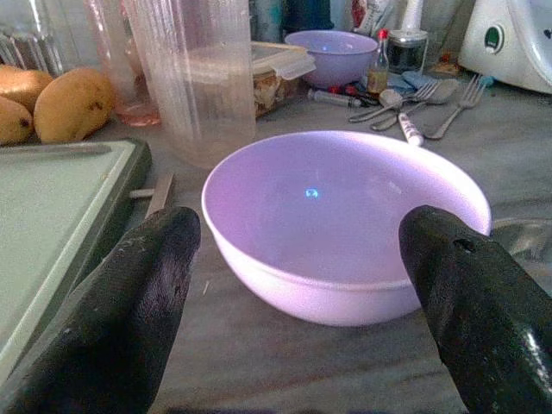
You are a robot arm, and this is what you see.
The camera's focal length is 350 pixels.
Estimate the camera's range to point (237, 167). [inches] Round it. Maybe 8 inches.
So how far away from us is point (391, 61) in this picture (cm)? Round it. 57 centimetres from the camera.
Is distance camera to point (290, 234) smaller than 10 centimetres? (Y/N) N.
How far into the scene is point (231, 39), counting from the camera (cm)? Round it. Maybe 28 centimetres.
